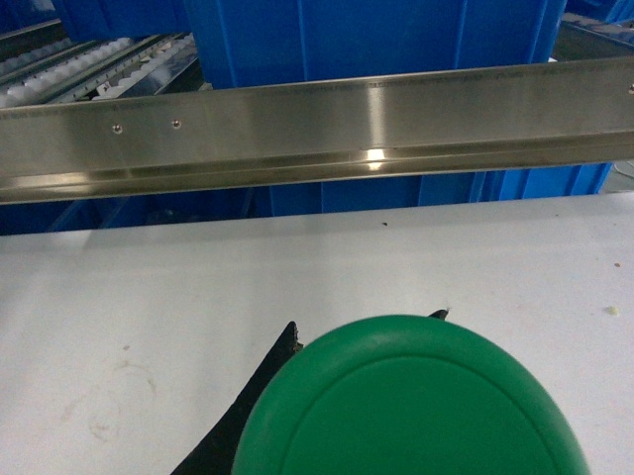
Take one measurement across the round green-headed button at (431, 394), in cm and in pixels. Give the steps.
Physical size ~ 5.6 cm
Endpoints: (262, 394), (549, 394)
Size in pixels = 549 - 262 = 287 px
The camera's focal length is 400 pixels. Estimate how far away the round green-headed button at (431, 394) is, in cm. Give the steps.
Distance from the camera = focal length * physical size / size in pixels = 400 * 5.6 / 287 = 7.8 cm
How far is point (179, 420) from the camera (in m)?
0.329
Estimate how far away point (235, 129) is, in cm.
36.4
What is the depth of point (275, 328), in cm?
38.4
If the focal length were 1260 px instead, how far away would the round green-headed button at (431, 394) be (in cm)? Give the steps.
Distance from the camera = focal length * physical size / size in pixels = 1260 * 5.6 / 287 = 24.6 cm
